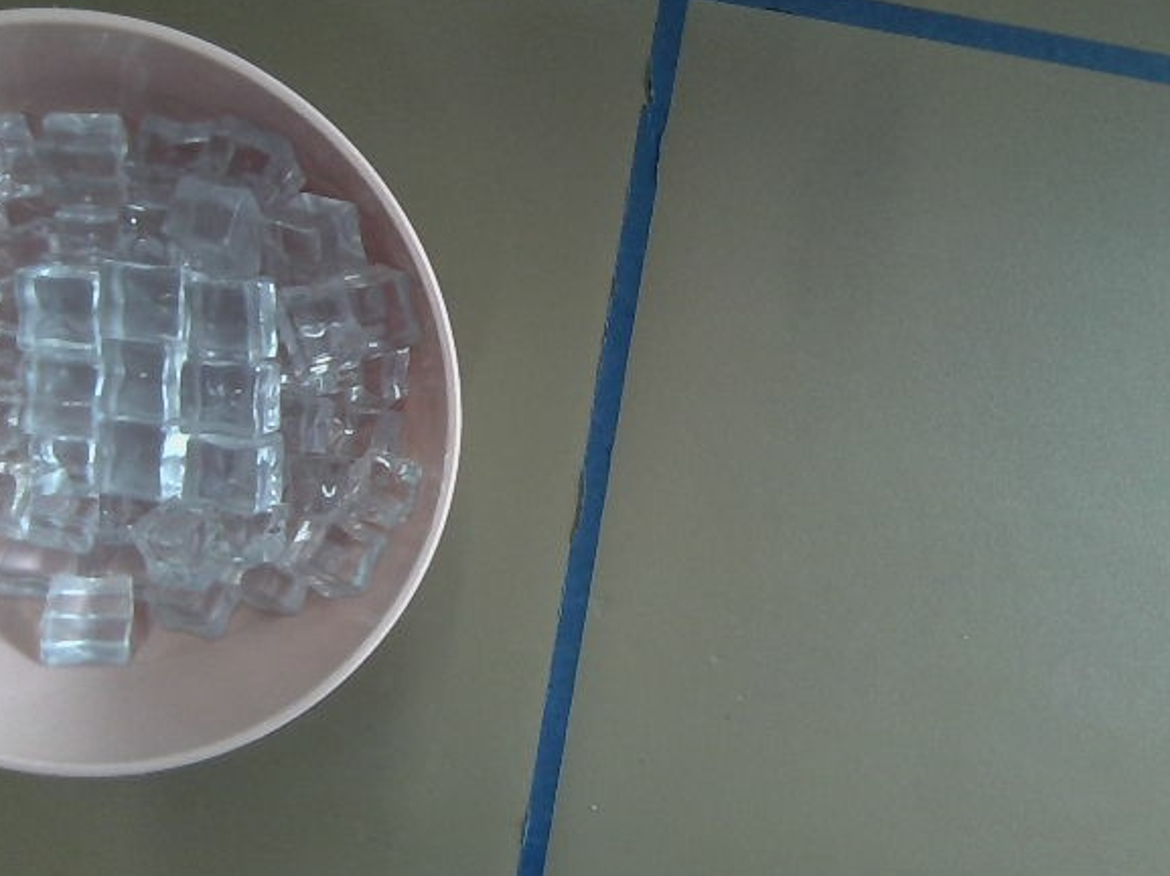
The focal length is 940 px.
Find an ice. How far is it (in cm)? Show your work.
Location: (88, 613)
Opposite edges: (87, 578), (87, 662)
Size in pixels = 662 - 578 = 84 px
True size ≈ 2.6 cm
Depth = focal length · true size / size in pixels = 940 · 2.6 / 84 = 29.1 cm
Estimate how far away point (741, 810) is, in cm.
36.5
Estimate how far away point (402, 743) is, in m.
0.355
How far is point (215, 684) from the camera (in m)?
0.283
